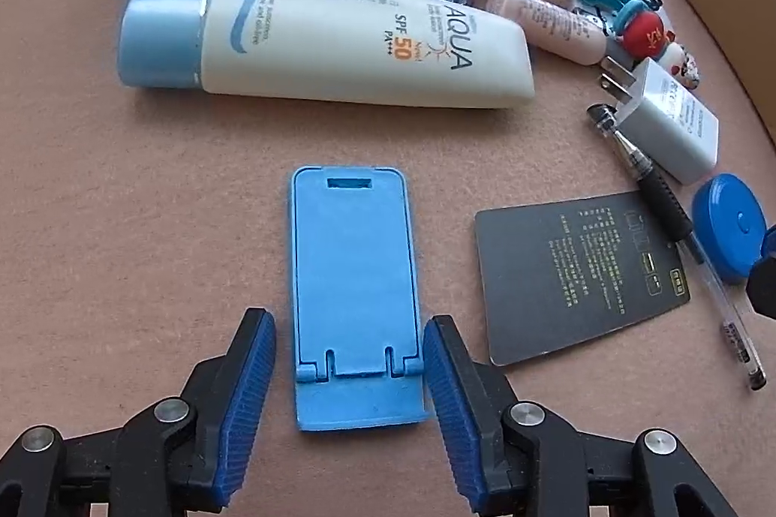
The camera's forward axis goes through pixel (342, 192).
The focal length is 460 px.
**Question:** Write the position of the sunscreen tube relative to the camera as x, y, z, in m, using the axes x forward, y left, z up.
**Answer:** (0.137, 0.005, 0.049)

